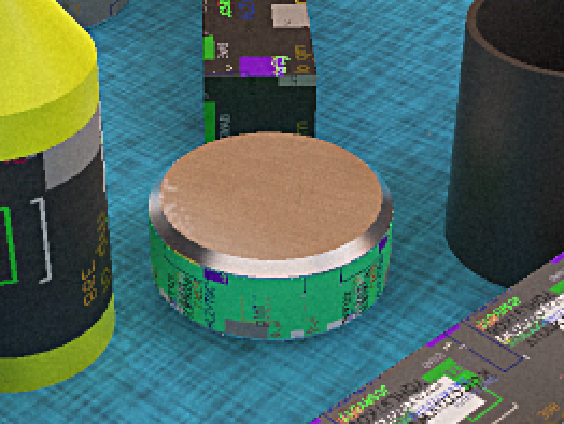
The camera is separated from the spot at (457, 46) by 25.0 in.
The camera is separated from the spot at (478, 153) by 18.7 in.
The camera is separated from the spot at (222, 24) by 22.4 in.
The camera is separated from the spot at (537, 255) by 18.9 in.
